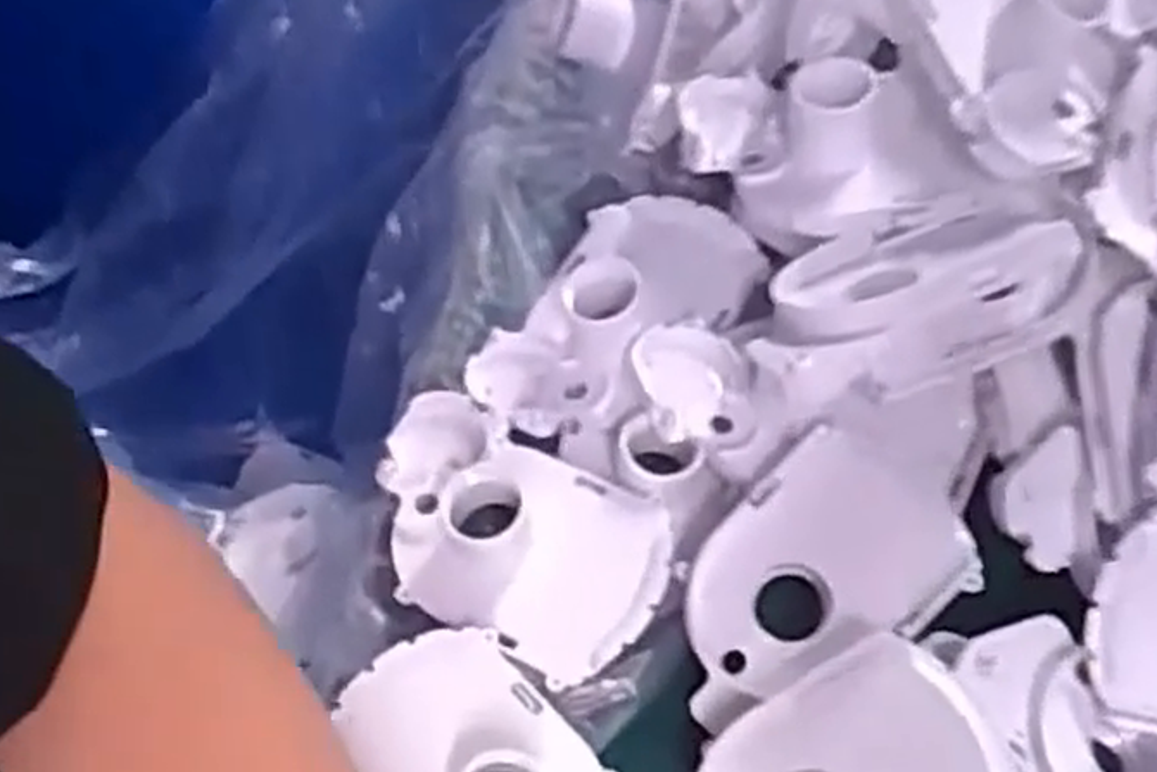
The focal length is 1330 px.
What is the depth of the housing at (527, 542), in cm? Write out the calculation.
Opposite edges: (382, 465), (655, 618)
True size ≈ 9.9 cm
Size in the image = √((655 - 382)² + (618 - 465)²) = 313 px
Depth = focal length × true size / size in the image = 1330 × 9.9 / 313 = 42.1 cm
